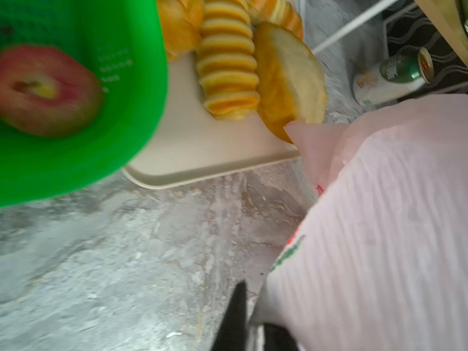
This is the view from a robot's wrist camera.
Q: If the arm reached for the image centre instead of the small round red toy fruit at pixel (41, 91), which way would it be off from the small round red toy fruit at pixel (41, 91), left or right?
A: right
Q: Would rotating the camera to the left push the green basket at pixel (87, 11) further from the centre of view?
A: no
